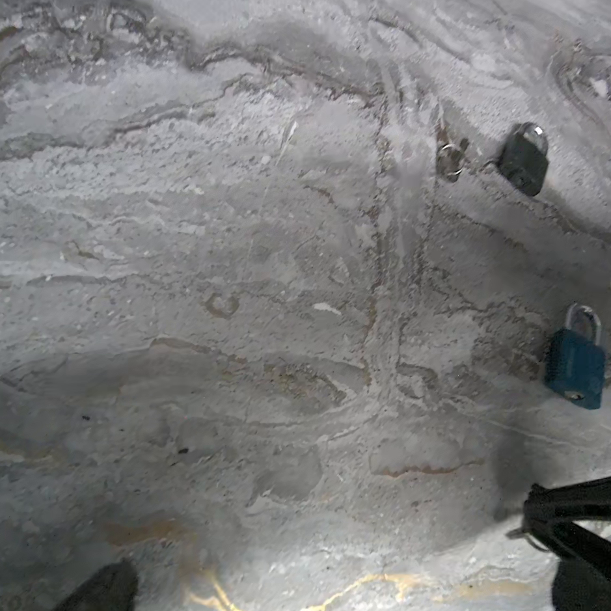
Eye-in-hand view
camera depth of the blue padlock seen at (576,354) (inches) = 10.4
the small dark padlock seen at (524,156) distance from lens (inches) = 11.4
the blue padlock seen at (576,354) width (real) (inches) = 1.5
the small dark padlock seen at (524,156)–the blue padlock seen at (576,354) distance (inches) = 5.0
